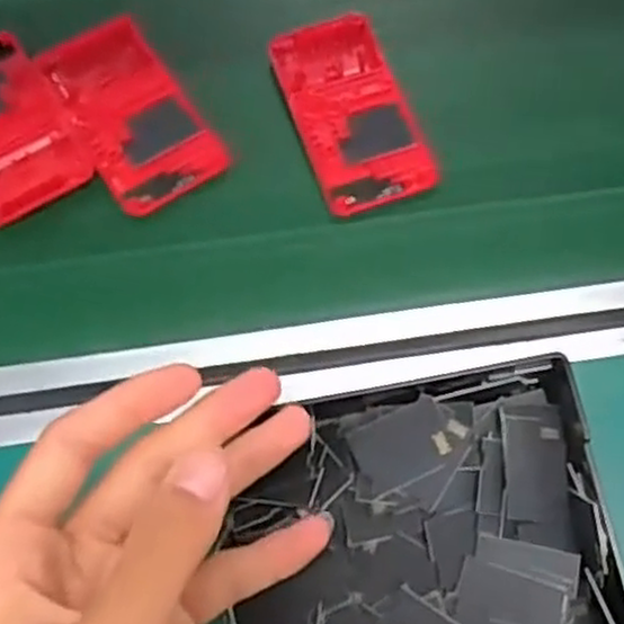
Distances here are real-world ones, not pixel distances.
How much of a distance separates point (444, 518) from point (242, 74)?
275 millimetres

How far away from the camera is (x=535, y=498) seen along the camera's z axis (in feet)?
1.160

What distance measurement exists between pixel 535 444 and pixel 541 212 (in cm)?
14.2

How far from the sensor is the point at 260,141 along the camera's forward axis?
0.462m

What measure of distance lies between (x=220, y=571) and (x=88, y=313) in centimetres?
20.0

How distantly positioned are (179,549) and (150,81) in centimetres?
31.2

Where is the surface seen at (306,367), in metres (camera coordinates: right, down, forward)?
(-0.002, 0.027, 0.416)

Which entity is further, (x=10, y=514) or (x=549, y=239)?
(x=549, y=239)

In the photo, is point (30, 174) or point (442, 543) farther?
point (30, 174)

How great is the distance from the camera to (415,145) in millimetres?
456

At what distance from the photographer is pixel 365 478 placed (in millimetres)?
355

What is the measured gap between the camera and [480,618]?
13.50 inches

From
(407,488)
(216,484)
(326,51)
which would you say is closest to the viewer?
(216,484)

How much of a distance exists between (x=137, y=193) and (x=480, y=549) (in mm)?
254

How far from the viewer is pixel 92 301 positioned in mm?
453

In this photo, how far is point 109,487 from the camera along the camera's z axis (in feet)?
0.955

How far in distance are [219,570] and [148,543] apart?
0.066 metres

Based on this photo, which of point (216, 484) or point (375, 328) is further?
point (375, 328)

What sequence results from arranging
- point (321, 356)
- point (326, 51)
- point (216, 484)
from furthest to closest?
point (326, 51)
point (321, 356)
point (216, 484)

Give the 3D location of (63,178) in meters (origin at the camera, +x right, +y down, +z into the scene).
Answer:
(-0.135, -0.074, 0.462)

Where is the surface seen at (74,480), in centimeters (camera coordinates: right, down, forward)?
(-7.6, 5.4, 27.9)

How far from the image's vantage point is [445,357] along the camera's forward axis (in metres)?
0.421

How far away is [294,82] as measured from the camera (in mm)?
477
